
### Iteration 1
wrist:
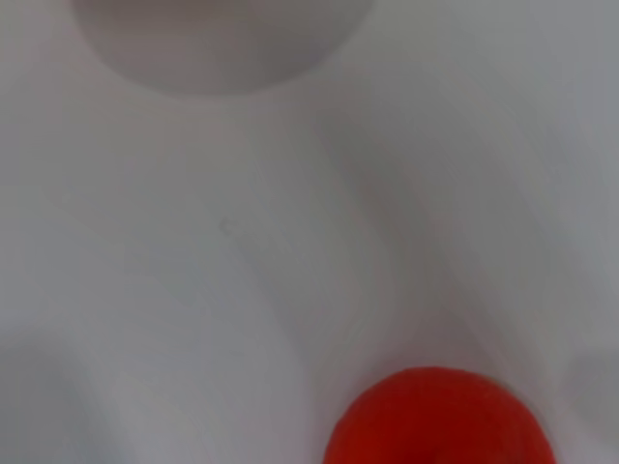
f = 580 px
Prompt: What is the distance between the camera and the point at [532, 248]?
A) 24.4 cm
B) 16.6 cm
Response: A

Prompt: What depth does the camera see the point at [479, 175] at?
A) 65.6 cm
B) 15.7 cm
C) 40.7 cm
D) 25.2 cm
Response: D

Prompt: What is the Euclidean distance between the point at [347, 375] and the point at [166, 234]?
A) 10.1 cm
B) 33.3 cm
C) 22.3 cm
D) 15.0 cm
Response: A

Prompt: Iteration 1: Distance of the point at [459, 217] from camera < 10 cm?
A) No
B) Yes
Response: A


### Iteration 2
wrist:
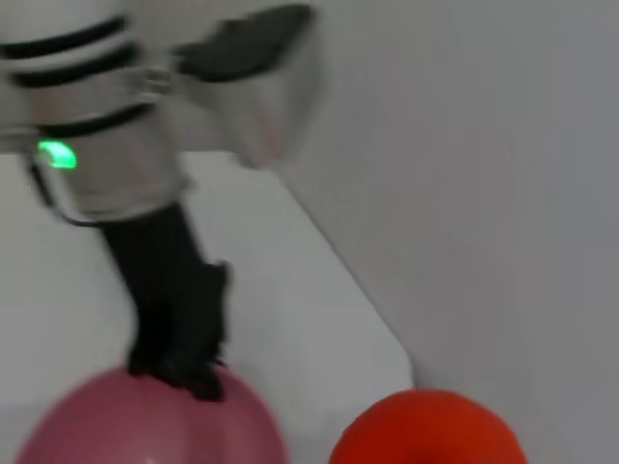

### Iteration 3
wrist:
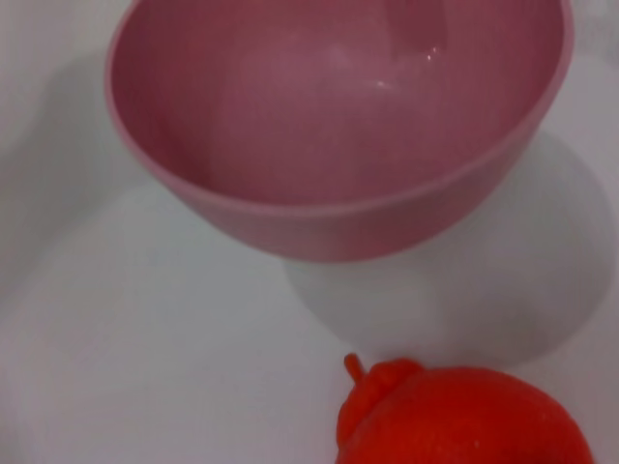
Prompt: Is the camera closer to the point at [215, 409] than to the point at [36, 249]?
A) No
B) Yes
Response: B


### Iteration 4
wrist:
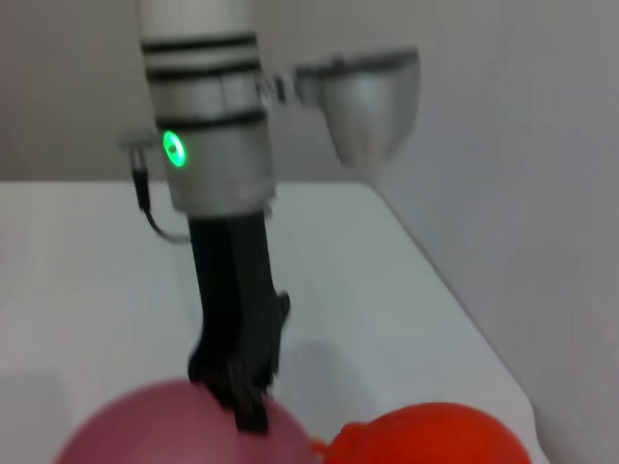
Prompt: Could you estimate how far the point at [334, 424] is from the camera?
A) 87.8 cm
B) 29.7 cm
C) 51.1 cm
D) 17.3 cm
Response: C

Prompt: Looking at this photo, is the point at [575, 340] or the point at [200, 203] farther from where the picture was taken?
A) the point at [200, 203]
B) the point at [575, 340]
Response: B

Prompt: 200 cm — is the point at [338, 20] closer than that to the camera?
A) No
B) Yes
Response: B

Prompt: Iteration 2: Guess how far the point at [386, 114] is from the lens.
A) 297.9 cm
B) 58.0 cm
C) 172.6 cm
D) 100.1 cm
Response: B

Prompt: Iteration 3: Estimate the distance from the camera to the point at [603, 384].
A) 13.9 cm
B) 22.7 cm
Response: B

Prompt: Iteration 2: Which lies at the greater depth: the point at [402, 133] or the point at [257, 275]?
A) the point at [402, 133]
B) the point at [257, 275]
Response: B

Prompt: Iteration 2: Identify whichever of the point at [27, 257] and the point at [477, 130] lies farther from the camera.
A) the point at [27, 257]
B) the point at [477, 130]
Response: A

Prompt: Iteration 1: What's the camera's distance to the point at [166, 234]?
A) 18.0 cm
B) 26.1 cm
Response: B

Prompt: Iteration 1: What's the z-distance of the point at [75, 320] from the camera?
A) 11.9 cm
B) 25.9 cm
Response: B

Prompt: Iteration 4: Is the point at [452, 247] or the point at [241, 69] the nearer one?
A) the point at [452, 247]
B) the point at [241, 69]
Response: B

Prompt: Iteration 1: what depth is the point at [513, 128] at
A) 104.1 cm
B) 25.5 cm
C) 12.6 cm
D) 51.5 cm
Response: B

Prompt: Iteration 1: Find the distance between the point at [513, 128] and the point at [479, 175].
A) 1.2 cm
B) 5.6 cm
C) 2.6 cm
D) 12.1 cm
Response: C

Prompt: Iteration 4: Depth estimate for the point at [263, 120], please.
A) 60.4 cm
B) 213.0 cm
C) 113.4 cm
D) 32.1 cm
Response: D

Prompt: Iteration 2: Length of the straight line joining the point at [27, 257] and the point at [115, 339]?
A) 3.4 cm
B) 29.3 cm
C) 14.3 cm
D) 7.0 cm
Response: C

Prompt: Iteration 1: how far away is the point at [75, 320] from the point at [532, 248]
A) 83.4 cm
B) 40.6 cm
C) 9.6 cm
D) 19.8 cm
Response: D

